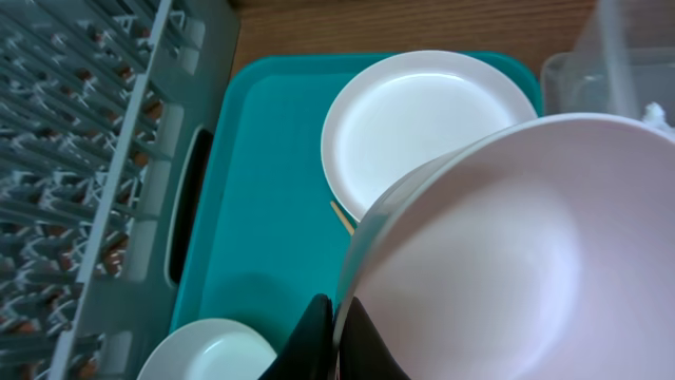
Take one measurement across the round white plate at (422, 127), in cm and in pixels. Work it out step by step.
Real size ≈ 17.8 cm
Edge pixels: (322, 167), (493, 68)
Size in the image = √((493 - 322)² + (167 - 68)²) = 198 px
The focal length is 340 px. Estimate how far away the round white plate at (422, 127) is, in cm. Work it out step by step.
Distance = focal length · real size / size in the image = 340 · 17.8 / 198 = 30.6 cm
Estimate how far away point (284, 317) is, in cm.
29.1
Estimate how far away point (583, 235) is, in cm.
12.7
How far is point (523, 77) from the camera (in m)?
0.306
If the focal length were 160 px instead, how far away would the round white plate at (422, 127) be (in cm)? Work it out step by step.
Distance = focal length · real size / size in the image = 160 · 17.8 / 198 = 14.4 cm
